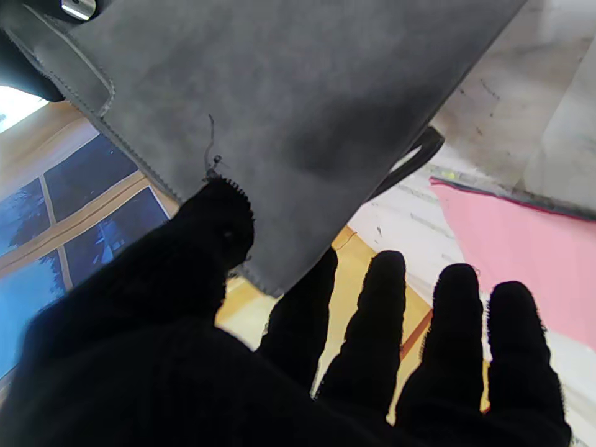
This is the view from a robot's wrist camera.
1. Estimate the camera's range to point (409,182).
0.306 meters
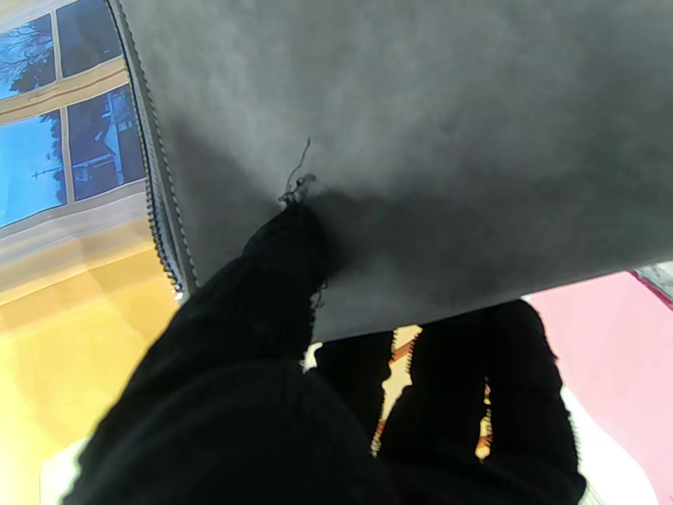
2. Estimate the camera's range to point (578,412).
0.297 meters
